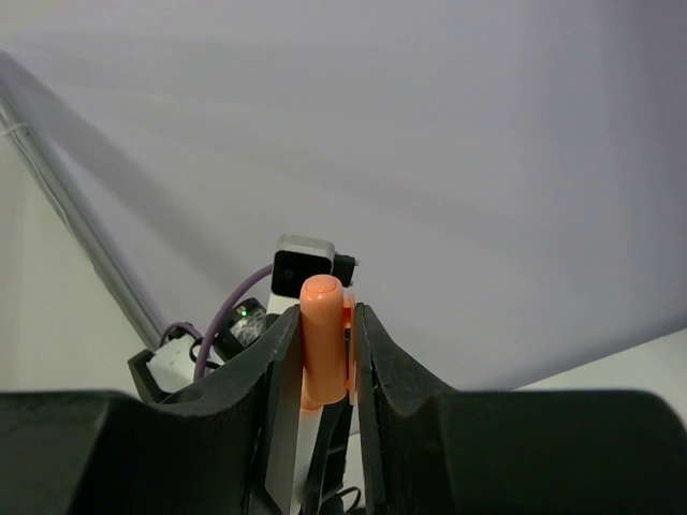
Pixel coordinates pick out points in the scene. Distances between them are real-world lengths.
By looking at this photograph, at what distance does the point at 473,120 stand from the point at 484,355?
411mm

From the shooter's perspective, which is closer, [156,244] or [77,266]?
[156,244]

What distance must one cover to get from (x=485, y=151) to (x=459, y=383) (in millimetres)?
423

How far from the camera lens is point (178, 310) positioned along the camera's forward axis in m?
0.822

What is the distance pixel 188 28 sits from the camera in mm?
660

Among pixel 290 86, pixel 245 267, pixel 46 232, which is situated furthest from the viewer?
pixel 46 232

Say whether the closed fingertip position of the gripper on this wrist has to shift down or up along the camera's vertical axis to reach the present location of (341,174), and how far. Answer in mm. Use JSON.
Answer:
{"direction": "up", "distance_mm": 161}

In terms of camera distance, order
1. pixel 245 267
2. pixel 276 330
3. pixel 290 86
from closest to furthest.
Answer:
pixel 276 330
pixel 290 86
pixel 245 267

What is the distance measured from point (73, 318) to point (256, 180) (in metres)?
0.537

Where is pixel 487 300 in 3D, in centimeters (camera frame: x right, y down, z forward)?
(24.8, 7.0, 73.7)

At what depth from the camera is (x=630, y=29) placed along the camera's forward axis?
58.4 centimetres

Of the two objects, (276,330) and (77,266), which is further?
(77,266)

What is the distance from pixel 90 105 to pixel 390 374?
83.2 cm

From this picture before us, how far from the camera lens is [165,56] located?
0.678m

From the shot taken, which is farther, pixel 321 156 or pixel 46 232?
pixel 46 232

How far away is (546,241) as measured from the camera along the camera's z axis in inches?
27.24

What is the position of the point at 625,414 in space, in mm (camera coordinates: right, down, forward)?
(22, 12, 34)

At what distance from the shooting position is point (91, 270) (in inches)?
33.95

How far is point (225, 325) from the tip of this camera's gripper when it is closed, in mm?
235

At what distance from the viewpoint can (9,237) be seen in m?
0.868

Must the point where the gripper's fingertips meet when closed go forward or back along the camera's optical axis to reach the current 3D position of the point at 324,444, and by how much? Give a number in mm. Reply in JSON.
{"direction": "forward", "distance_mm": 101}

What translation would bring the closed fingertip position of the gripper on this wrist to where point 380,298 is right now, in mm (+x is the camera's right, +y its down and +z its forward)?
(68, 49, 612)

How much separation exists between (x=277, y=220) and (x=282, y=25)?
305 millimetres

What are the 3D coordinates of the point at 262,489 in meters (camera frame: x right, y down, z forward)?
(-0.013, 0.037, 0.068)

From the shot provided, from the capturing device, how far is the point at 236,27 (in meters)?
0.649

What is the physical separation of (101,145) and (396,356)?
2.672 ft

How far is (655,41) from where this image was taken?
1.921 ft
